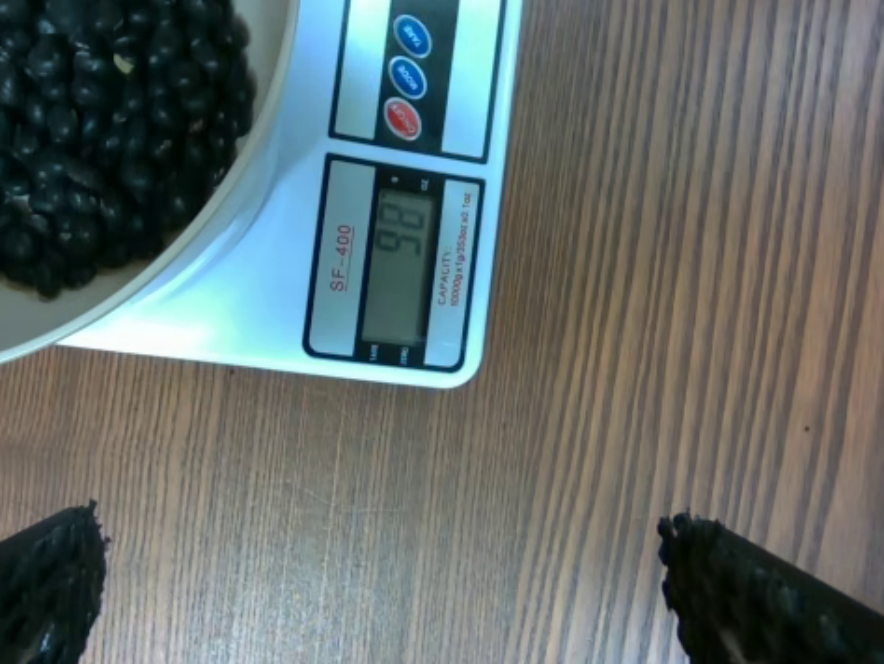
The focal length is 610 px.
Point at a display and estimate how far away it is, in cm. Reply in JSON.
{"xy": [394, 308], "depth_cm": 20.5}
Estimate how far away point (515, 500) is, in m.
0.23
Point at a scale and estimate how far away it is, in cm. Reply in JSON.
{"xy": [342, 291], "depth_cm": 20.2}
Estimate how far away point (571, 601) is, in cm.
22.6
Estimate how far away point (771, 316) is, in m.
0.23
